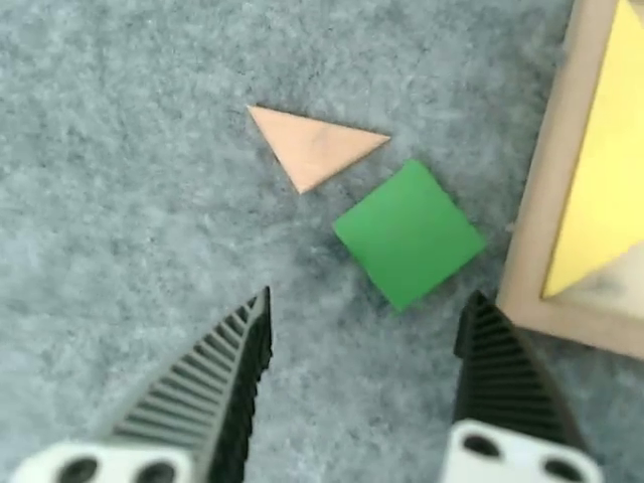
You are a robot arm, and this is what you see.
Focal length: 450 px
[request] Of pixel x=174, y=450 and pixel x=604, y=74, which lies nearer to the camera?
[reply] pixel x=174, y=450
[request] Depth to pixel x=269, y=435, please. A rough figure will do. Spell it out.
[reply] one hundred fifty-nine millimetres
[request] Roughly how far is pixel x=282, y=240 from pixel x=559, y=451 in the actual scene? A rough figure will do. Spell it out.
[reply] one hundred five millimetres
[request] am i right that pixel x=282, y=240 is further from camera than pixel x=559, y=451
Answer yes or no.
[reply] yes
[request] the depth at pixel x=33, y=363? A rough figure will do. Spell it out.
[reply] one hundred sixty-eight millimetres
